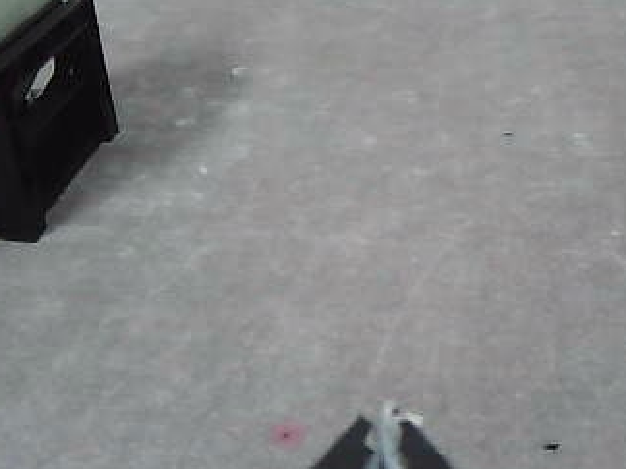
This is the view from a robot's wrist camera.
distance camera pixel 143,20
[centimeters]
approx. 66.4 centimeters
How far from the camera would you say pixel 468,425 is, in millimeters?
approx. 290 millimeters
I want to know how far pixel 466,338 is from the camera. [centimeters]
approx. 33.0 centimeters
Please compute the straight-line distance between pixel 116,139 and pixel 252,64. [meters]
approx. 0.128 meters
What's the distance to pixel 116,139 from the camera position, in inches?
approx. 19.5 inches
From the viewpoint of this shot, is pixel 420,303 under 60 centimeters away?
yes
